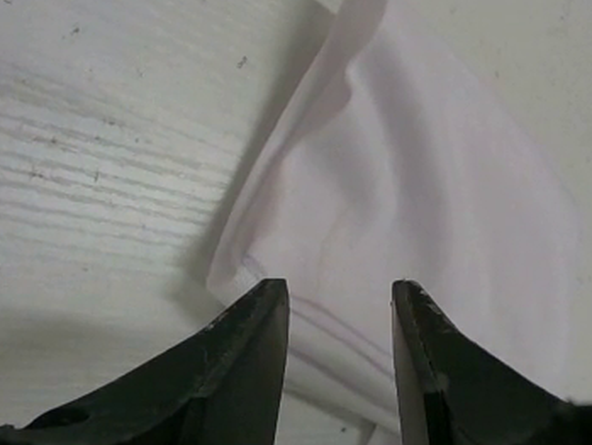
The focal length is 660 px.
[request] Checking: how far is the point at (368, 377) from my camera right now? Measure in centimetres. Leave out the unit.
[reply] 24.0
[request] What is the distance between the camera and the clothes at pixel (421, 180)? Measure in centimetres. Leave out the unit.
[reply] 24.1
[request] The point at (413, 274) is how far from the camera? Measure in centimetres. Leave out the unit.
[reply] 25.2
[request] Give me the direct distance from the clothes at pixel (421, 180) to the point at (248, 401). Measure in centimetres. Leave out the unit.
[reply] 14.8
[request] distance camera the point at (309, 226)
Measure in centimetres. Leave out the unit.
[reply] 22.3
